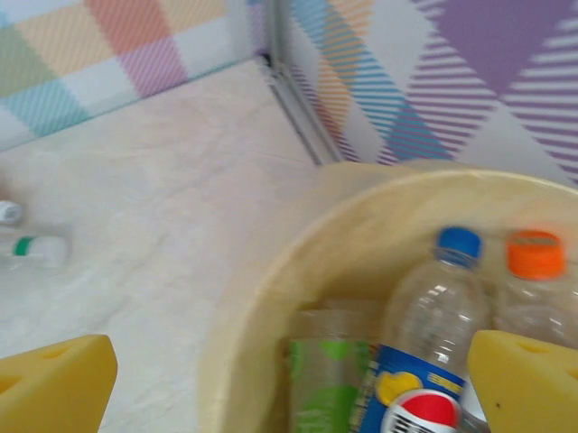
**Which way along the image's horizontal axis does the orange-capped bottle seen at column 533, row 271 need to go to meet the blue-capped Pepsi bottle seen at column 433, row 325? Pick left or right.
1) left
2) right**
1

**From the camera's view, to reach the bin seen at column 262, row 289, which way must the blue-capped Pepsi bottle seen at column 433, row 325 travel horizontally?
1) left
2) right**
1

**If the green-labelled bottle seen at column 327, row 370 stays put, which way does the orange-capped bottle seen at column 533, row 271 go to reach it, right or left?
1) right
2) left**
2

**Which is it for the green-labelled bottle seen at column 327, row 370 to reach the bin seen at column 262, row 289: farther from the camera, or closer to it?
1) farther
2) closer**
2

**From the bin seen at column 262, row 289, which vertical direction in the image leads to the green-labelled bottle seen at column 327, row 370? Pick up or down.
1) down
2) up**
1

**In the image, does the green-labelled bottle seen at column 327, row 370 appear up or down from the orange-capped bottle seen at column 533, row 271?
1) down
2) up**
1

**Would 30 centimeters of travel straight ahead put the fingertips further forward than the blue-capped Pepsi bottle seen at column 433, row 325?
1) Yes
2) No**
1

